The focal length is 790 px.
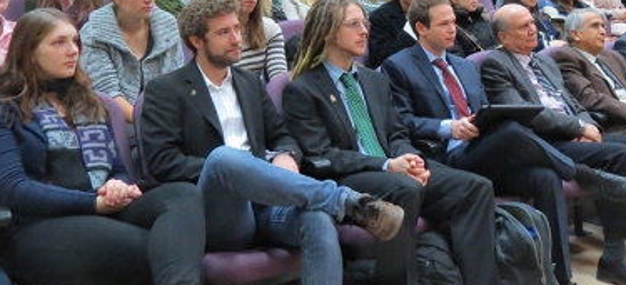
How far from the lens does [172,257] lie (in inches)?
64.1

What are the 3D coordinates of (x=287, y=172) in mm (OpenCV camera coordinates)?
(-55, 68, 1823)

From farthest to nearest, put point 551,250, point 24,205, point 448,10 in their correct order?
point 448,10 → point 551,250 → point 24,205

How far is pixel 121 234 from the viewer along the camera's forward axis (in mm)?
1710

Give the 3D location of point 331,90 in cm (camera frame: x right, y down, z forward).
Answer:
(5, -14, 222)

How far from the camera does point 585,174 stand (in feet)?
7.40

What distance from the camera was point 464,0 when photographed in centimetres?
331

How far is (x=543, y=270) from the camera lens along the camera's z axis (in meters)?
1.96

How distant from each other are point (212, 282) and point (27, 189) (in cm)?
44

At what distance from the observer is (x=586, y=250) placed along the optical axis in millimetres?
2659

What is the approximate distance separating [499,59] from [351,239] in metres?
1.04

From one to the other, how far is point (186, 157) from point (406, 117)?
75 centimetres

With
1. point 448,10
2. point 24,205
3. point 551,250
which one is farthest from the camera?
point 448,10

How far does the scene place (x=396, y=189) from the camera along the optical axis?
6.33ft

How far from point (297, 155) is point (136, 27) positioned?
780 millimetres

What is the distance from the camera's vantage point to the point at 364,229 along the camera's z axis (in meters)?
1.85

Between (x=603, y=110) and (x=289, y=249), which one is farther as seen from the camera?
(x=603, y=110)

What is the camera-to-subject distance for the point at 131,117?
2.30 meters

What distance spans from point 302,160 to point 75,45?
2.04 feet

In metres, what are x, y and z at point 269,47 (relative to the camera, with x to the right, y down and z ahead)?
(-0.15, -0.33, 2.80)

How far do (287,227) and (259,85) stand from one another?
0.50 metres

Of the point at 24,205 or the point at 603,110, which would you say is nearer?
the point at 24,205

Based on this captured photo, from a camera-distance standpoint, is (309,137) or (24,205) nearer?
(24,205)
